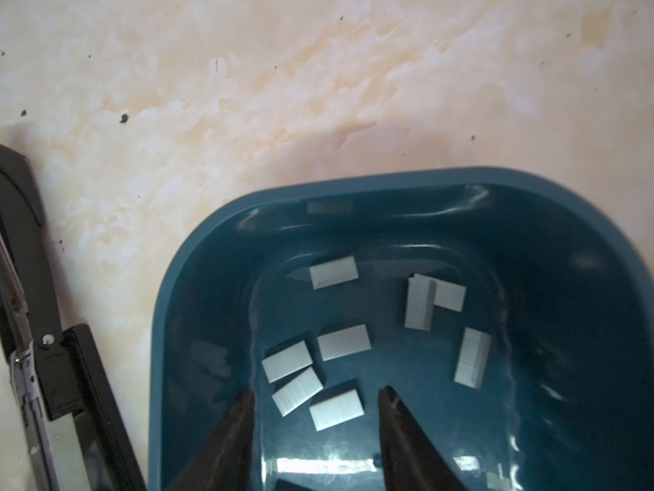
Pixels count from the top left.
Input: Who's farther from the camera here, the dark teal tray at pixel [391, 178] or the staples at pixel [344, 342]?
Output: The staples is more distant.
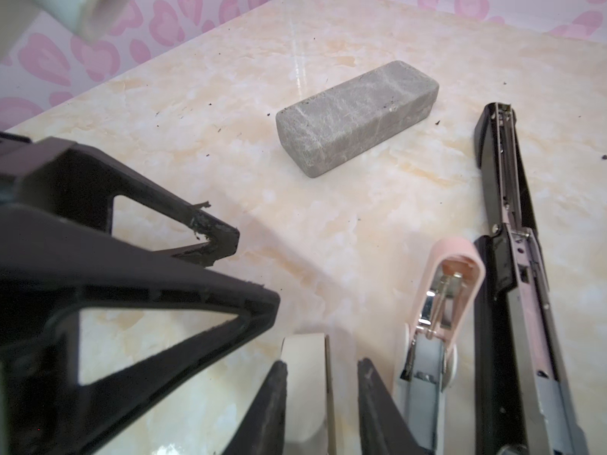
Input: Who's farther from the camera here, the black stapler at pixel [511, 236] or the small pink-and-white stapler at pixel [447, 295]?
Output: The black stapler is more distant.
